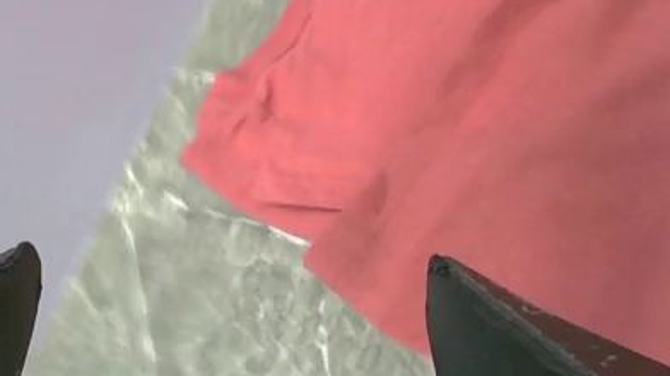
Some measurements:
### Along the gripper's forward direction, how far do the fingertips have left to the red cloth at (530, 69)?
19.9 cm

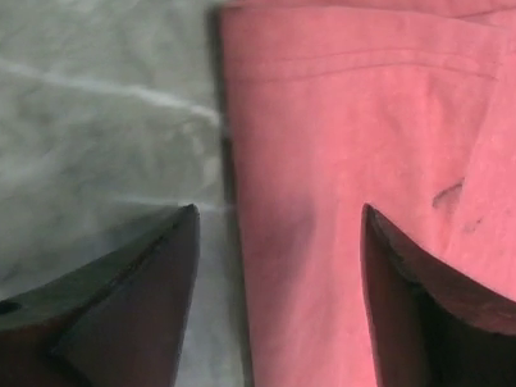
### Along the gripper's forward direction, how far do the fingertips have left to the red cloth at (494, 110)?
8.1 cm

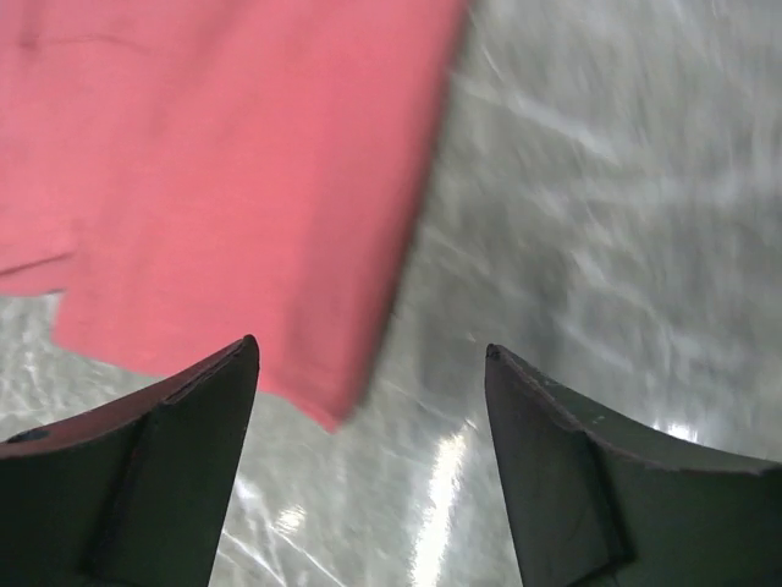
### Along the gripper's forward direction, how far do the fingertips have left to the red cloth at (266, 143)?
16.9 cm

